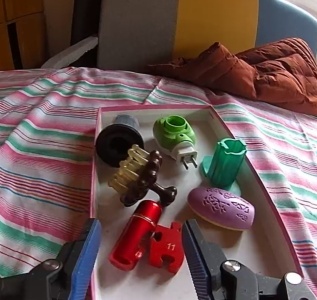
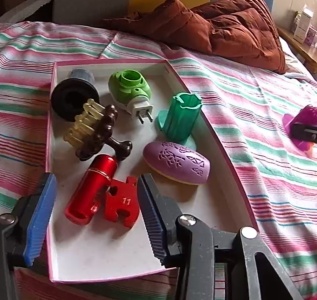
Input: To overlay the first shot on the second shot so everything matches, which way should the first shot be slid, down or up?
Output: up
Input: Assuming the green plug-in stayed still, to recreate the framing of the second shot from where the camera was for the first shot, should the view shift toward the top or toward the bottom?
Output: toward the bottom
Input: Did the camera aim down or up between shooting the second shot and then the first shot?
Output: up
